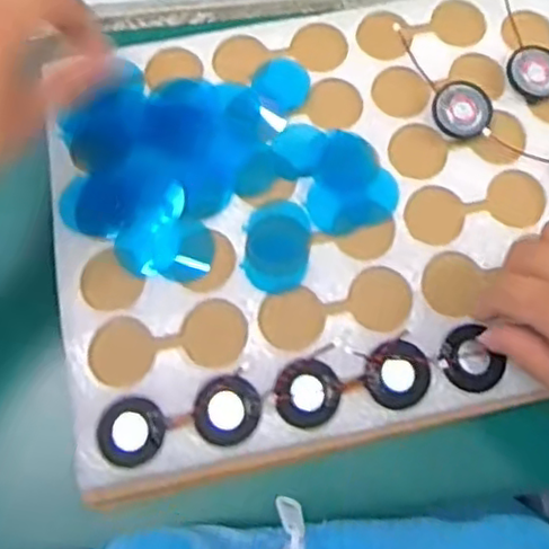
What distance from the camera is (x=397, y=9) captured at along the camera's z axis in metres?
0.42

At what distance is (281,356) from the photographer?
0.38 m

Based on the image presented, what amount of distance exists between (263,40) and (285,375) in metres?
0.20

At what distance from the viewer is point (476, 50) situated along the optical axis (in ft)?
1.36

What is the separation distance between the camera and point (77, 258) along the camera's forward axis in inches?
15.59

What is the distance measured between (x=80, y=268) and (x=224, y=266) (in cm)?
7.7

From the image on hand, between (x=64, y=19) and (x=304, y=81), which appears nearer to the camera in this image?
(x=64, y=19)

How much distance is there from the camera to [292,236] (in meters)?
0.39

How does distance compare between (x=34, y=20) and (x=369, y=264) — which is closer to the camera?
(x=34, y=20)

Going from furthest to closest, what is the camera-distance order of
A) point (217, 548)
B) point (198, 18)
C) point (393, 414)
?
point (198, 18), point (393, 414), point (217, 548)

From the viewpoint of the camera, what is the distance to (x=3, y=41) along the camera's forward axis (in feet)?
0.93

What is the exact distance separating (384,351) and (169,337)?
11.3cm

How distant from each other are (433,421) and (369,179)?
0.13 m

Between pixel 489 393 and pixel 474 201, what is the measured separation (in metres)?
0.10

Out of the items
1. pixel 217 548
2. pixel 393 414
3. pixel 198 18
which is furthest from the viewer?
pixel 198 18

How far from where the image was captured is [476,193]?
398mm

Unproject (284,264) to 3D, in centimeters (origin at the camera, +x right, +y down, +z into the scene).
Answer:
(0.6, -0.7, 39.2)

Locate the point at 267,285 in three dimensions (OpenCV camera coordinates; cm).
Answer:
(-0.3, 0.5, 39.1)

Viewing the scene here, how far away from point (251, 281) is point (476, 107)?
0.16 meters

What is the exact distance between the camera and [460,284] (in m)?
0.39

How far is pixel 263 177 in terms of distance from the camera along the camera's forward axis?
0.40 m

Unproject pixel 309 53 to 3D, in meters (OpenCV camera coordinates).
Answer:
(0.021, -0.134, 0.419)

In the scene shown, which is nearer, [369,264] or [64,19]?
[64,19]
